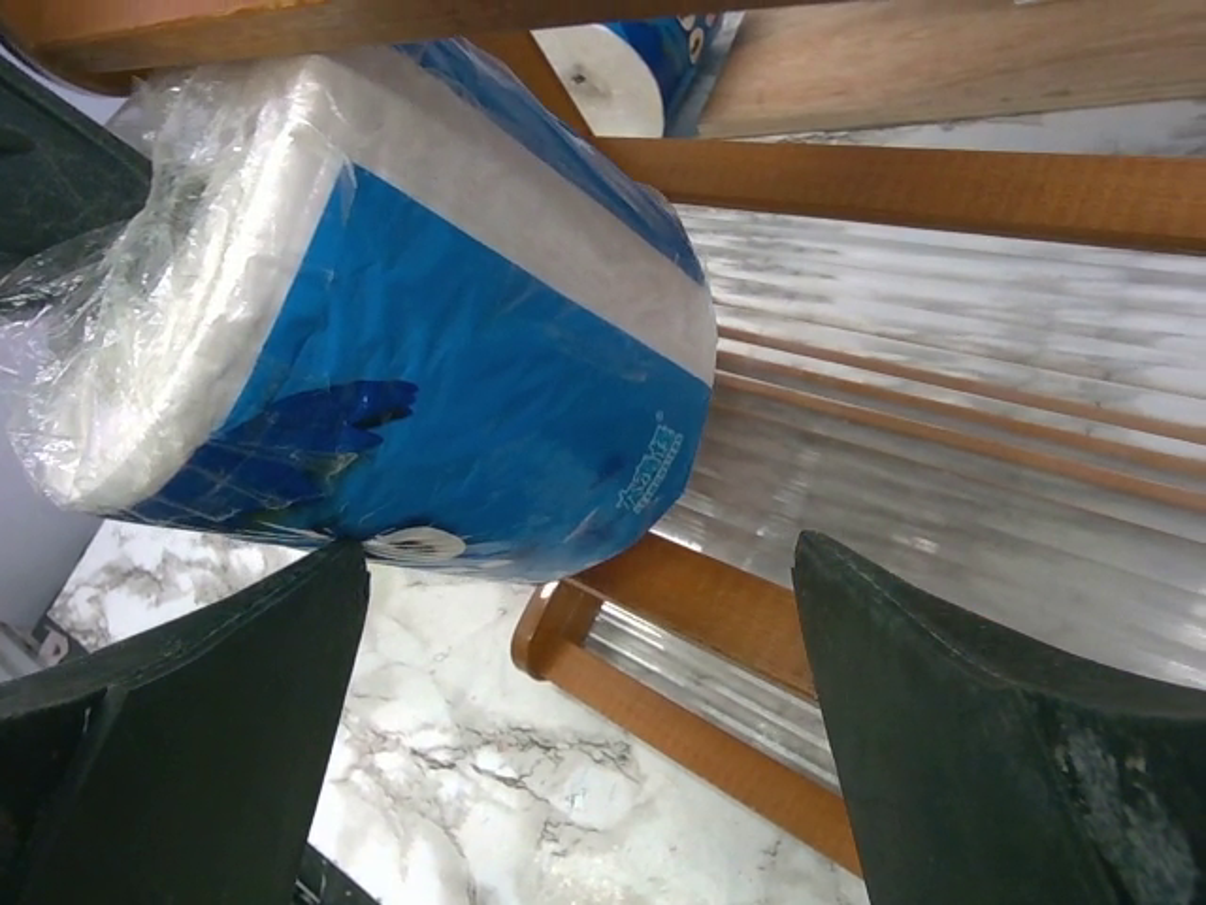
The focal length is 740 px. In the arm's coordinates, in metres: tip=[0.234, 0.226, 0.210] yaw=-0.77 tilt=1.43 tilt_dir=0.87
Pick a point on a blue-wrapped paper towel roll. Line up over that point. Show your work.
Blue-wrapped paper towel roll: at (387, 319)
Going straight down, the gripper lands at: (651, 608)
Error right in the picture ≈ 0.002 m
Error up in the picture ≈ 0.013 m
Picture right, in the arm's axes = (cos(yaw), sin(yaw)) = (cos(-0.77), sin(-0.77)) = (0.718, -0.696)
Picture up, in the arm's axes = (-sin(yaw), cos(yaw)) = (0.696, 0.718)
Move = error right * picture right + error up * picture up = 0.002 * (0.718, -0.696) + 0.013 * (0.696, 0.718) = (0.010, 0.008) m
Goal = tip + move = (0.234, 0.226) + (0.010, 0.008) = (0.244, 0.234) m
Distance to move = sqrt(0.010^2 + 0.008^2) = 0.013 m
Lined up before moving (within 0.02 m)? 0.013 < 0.02, so yes
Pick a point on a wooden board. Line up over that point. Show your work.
Wooden board: at (863, 65)
Going straight down, the gripper lands at: (651, 608)
Error right in the picture ≈ 0.090 m
Error up in the picture ≈ 0.352 m
Picture right, in the arm's axes = (cos(yaw), sin(yaw)) = (cos(-0.77), sin(-0.77)) = (0.718, -0.696)
Picture up, in the arm's axes = (-sin(yaw), cos(yaw)) = (0.696, 0.718)
Move = error right * picture right + error up * picture up = 0.090 * (0.718, -0.696) + 0.352 * (0.696, 0.718) = (0.310, 0.190) m
Goal = tip + move = (0.234, 0.226) + (0.310, 0.190) = (0.544, 0.416) m
Distance to move = sqrt(0.310^2 + 0.190^2) = 0.364 m
Lined up before moving (within 0.02 m)? 0.364 >= 0.02, so no
